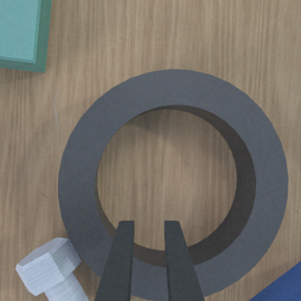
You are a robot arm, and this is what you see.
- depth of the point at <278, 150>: 0.15m
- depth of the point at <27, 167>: 0.16m
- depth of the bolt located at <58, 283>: 0.14m
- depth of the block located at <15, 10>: 0.14m
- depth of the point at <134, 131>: 0.17m
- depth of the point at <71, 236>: 0.14m
